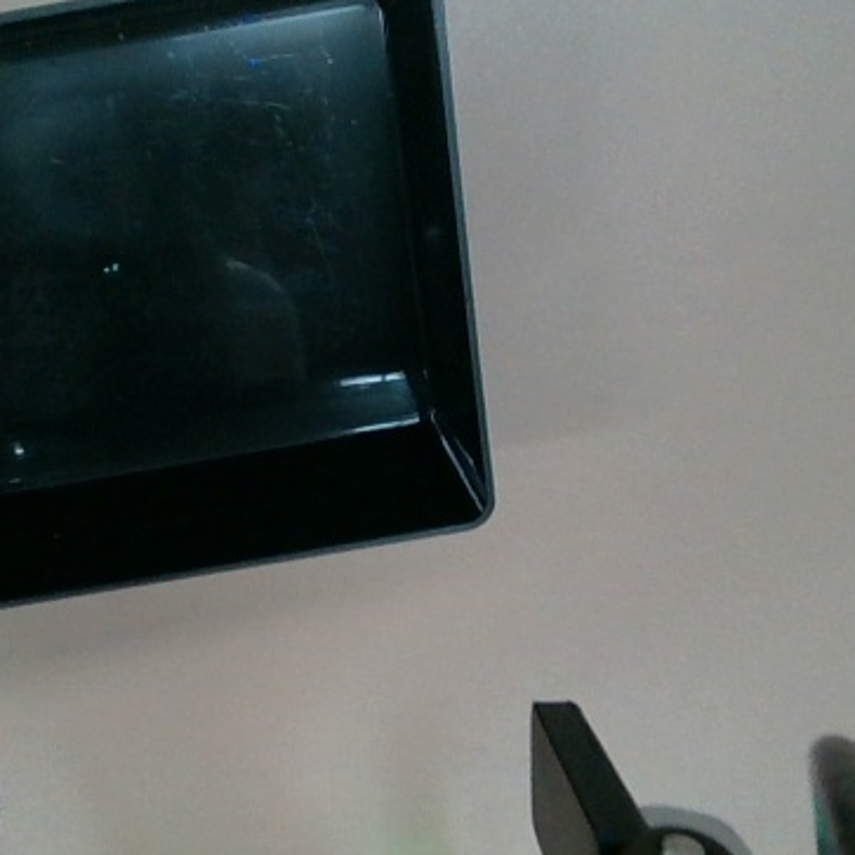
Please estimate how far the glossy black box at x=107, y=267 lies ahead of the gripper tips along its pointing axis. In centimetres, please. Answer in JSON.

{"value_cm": 30.9}

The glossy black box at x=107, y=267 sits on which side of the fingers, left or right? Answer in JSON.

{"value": "left"}

